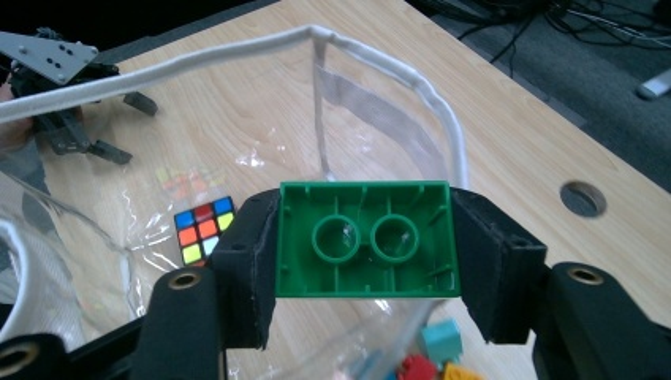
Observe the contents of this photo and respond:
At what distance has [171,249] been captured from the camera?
366mm

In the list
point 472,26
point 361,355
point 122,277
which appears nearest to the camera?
point 361,355

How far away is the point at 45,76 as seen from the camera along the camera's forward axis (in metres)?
0.343

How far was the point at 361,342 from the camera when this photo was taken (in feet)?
1.034

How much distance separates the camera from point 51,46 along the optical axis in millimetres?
344

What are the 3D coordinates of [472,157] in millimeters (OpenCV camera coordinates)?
(168, -40, 420)

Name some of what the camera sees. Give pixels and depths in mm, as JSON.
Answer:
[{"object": "small colour cube", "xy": [204, 230], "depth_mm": 313}, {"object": "green toy brick", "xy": [366, 239], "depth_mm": 98}]

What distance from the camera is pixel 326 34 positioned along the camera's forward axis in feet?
0.710

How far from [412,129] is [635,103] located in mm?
1589

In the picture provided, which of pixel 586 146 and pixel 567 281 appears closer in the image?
pixel 567 281

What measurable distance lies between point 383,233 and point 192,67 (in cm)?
17.6

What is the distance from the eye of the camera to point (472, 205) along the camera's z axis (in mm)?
89

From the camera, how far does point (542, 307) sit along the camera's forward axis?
0.070 m

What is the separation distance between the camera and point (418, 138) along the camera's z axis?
0.238m

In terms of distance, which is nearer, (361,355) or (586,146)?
(361,355)

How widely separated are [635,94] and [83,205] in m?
1.815

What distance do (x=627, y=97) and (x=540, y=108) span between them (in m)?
1.276

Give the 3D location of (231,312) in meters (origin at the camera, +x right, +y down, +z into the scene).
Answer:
(-0.022, 0.026, 0.073)
